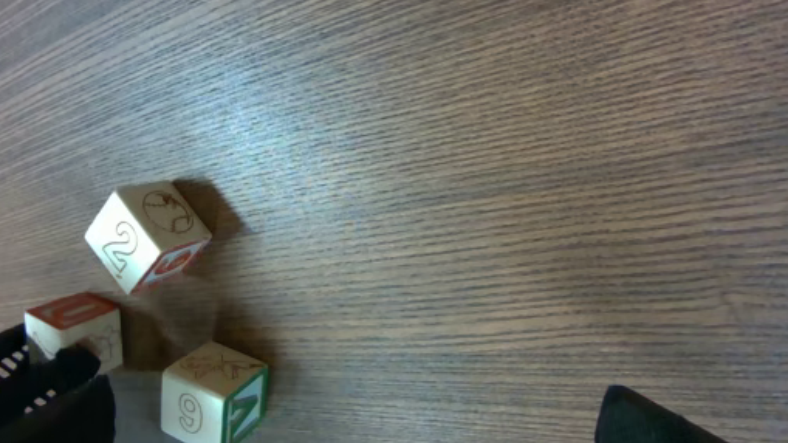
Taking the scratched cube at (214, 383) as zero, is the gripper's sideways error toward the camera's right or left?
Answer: Right
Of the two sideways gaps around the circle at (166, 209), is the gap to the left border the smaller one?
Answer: Yes
